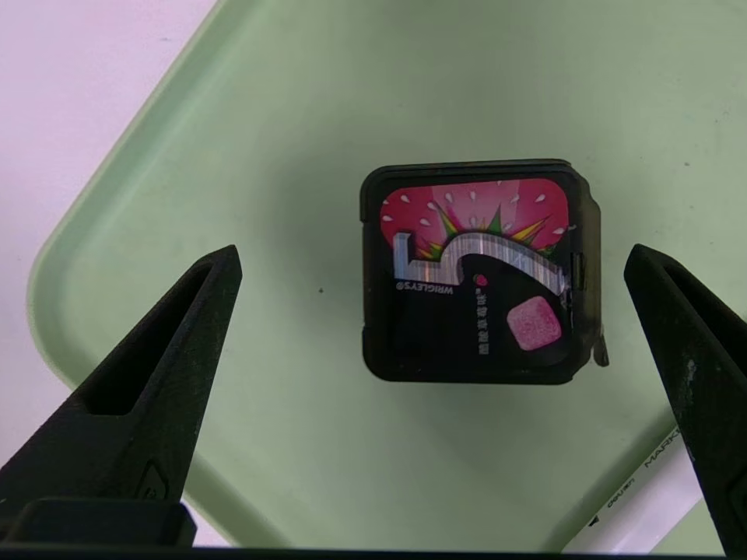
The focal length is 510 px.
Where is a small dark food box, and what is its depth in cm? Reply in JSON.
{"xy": [482, 230], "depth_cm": 9.3}
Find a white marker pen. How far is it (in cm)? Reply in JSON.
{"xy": [658, 495], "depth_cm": 15.0}
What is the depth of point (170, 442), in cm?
8.1
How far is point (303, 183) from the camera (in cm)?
18.2
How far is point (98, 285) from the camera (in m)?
0.196
